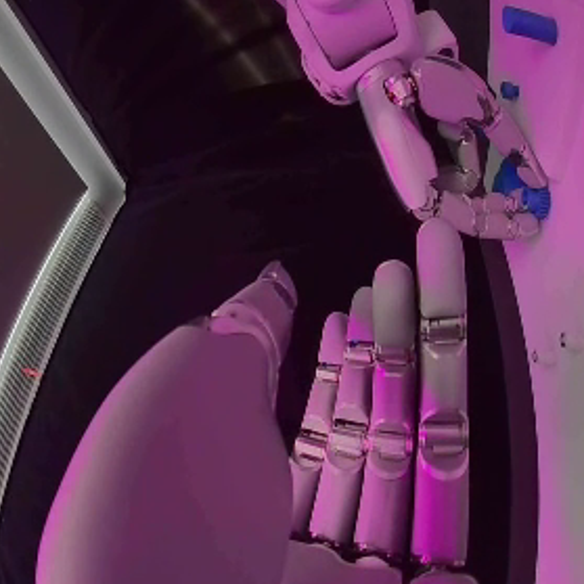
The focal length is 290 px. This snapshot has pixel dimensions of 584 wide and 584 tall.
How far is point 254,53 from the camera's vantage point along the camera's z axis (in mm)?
1009

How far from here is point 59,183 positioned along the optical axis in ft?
3.537

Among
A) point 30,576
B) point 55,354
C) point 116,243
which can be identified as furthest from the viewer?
point 116,243

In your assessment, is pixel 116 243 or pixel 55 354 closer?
pixel 55 354

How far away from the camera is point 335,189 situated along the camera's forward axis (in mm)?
950

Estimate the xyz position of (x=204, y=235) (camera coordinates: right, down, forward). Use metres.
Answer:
(-0.317, -0.174, 1.033)

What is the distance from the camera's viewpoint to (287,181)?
1034 mm

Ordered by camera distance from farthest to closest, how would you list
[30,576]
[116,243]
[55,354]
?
[116,243]
[55,354]
[30,576]

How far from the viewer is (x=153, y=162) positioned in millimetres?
1367

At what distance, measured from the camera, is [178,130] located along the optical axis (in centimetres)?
124.8

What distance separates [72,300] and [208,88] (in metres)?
0.978

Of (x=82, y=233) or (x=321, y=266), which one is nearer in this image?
(x=321, y=266)

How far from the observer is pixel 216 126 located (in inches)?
47.73

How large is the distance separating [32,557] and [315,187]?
1486 millimetres

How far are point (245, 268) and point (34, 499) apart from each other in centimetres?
106.4

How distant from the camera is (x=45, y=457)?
2.444ft

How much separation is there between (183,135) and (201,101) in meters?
0.175

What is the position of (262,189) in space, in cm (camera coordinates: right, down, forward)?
(-10.2, -30.4, 105.3)

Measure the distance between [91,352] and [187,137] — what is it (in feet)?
2.907

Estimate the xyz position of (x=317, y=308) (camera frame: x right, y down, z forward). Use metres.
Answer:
(0.066, 0.034, 0.766)

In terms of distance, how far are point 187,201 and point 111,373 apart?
645mm

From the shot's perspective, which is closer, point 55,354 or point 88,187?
point 55,354

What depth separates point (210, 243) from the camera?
998 mm
